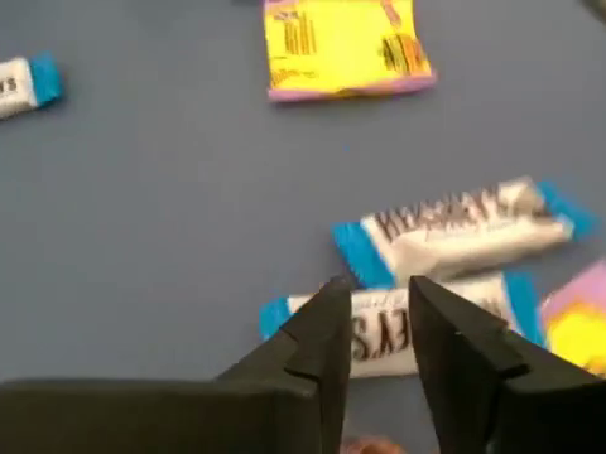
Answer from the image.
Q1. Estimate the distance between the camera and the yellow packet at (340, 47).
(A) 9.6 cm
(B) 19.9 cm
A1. B

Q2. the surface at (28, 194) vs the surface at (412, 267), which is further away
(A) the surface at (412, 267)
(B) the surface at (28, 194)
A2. B

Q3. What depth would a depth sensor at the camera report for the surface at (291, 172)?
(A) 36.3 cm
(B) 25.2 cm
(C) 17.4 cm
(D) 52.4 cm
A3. C

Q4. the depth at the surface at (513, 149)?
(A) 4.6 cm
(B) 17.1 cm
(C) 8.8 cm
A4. B

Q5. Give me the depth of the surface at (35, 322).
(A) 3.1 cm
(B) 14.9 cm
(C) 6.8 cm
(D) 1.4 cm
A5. B

